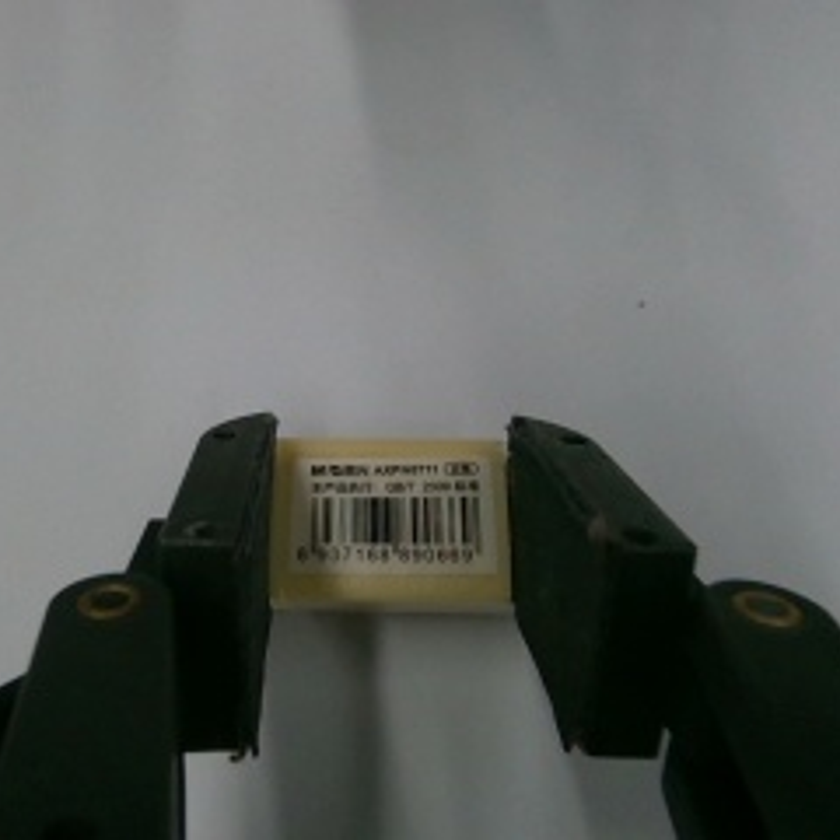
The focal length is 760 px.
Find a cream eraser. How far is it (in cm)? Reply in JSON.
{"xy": [390, 533], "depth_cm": 8.8}
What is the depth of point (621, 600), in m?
0.064
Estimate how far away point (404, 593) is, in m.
0.086
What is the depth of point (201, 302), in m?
0.136
